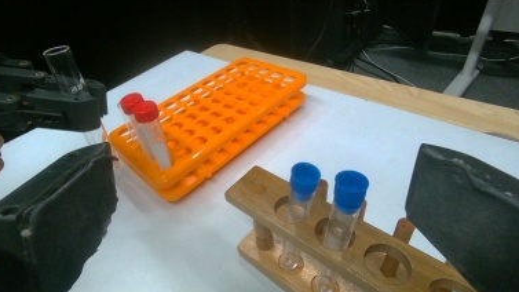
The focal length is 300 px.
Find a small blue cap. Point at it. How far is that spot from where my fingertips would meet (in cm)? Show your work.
Where the fingertips would meet: at (253, 154), depth: about 11.2 cm
Small blue cap: at (353, 182), depth: about 15.1 cm
Forward = object depth - fingertip depth = 15.1 - 11.2 = 3.9 cm
Right of the fingertips: about 5.4 cm
Down from the fingertips: about 1.6 cm
Distance = sqrt(forward^2 + right^2 + down^2) = sqrt(3.9^2 + 5.4^2 + 1.6^2) = 6.9 cm
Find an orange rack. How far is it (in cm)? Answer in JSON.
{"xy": [220, 113], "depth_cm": 36.1}
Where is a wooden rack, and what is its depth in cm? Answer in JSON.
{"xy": [387, 272], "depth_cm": 16.0}
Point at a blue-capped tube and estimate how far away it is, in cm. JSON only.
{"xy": [306, 175], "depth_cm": 16.5}
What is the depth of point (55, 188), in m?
0.06
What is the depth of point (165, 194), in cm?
30.4
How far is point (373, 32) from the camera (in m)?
1.91
